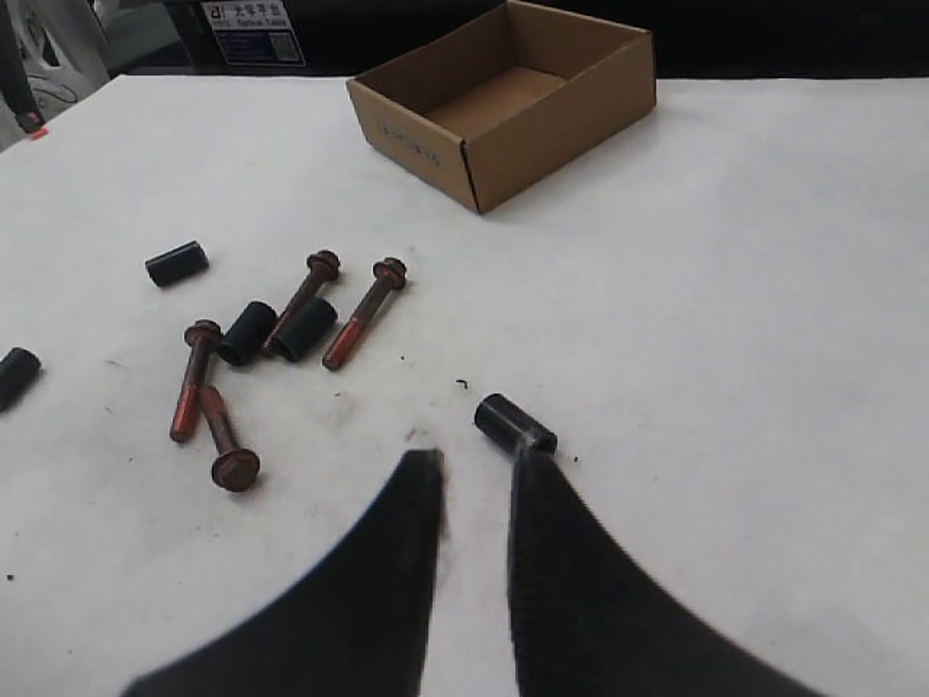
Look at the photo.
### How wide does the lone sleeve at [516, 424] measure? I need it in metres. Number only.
0.02

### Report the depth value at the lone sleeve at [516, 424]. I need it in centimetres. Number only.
29

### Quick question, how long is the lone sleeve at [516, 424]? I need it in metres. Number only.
0.04

